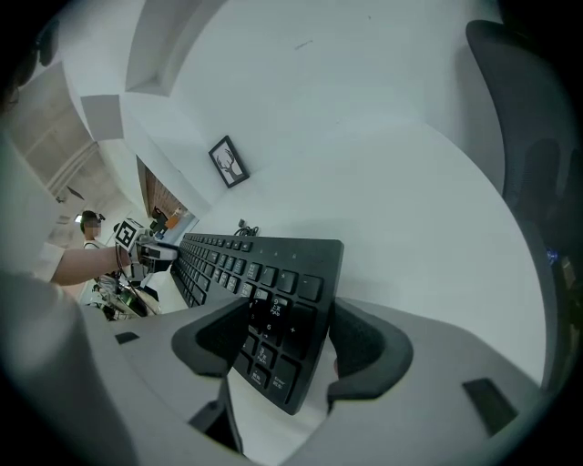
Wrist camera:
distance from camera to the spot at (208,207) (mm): 616
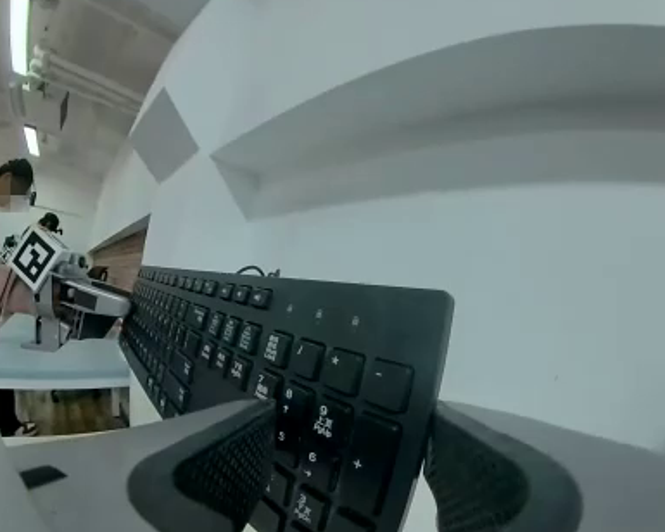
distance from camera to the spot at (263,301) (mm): 128
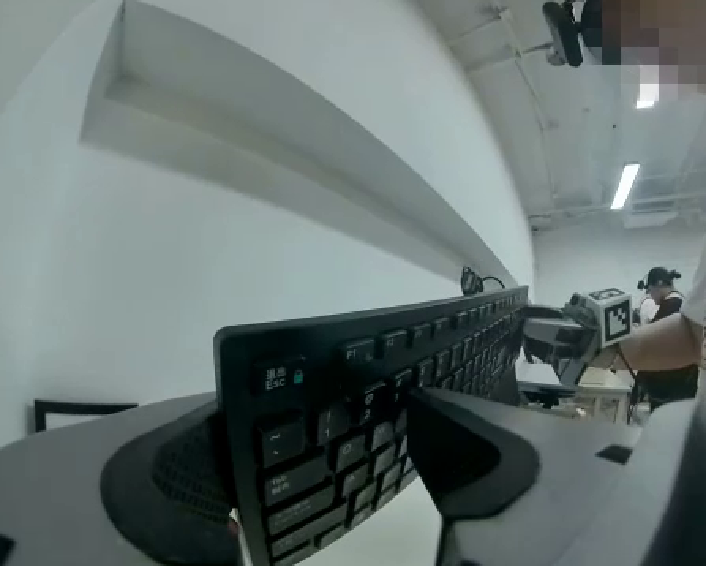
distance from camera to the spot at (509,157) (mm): 2536
